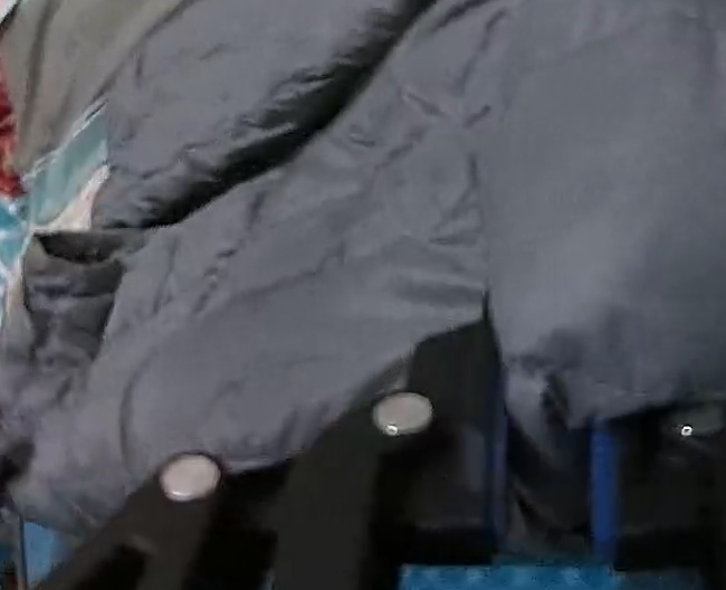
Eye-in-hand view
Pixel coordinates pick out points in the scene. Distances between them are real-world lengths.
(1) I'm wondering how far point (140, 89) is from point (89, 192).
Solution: 325 mm.
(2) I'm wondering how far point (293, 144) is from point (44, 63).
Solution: 724 mm.
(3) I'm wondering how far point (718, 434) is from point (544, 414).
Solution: 26 mm.
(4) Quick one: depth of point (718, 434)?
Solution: 77 mm.
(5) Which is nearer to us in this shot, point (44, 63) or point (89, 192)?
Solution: Point (89, 192).
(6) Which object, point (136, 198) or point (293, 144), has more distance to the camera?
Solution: Point (136, 198).
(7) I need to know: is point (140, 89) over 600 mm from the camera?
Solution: No.
